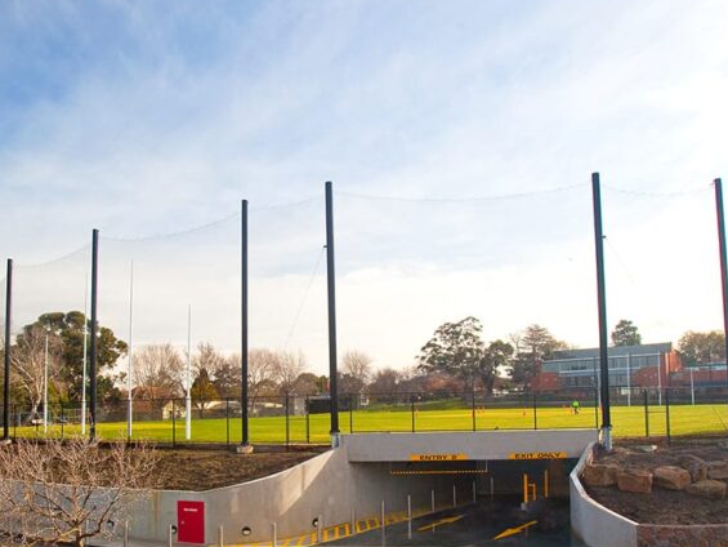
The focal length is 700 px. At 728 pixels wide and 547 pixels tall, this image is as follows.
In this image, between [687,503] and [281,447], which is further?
[281,447]

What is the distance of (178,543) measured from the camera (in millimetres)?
20841

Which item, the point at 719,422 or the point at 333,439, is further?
the point at 719,422

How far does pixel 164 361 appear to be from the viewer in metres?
78.5

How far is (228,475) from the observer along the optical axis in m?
23.4

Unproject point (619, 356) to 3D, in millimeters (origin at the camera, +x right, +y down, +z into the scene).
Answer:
(26540, 8667, 70968)

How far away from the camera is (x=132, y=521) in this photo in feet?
71.5

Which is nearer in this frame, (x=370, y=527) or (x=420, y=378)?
(x=370, y=527)

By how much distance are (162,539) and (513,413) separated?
2974cm

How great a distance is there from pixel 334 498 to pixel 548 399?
26.1 meters

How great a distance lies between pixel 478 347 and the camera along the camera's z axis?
74.9 m

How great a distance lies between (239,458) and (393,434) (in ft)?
18.5

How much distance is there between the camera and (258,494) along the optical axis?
2172 centimetres

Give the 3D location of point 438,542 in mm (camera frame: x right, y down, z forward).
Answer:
(2212, 7937, 20338)

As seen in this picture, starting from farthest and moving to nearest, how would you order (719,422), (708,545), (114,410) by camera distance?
(114,410) > (719,422) > (708,545)

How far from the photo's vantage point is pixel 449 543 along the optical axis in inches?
790

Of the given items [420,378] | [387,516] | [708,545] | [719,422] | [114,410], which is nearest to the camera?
[708,545]

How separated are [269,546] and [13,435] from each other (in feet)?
75.9

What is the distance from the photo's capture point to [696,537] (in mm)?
15499

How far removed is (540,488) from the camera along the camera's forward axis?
30.0m

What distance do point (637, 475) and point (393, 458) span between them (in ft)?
29.1

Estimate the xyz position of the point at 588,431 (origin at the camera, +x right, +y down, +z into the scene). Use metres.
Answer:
(7.58, 5.34, 23.06)

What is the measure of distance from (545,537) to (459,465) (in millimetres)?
9946
